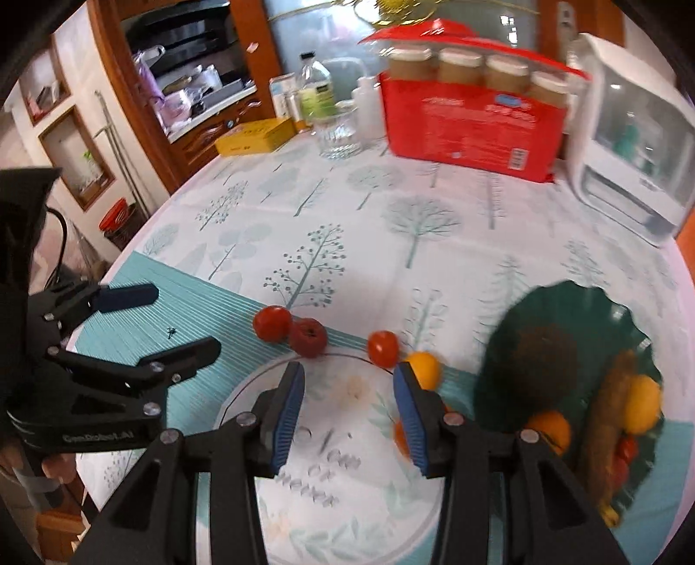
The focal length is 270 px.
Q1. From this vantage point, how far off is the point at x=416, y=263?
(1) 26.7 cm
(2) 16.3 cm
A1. 1

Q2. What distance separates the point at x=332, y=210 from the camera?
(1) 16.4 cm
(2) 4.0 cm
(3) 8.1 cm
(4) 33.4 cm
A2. 4

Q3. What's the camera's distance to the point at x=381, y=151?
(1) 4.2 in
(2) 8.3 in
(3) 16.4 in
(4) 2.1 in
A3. 3

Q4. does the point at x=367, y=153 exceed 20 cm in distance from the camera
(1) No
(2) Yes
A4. 2

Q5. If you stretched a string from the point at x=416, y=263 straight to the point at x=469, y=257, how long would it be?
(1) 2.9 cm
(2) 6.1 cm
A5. 2

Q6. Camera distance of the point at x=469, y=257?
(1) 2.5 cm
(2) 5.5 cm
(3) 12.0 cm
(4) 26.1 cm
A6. 4

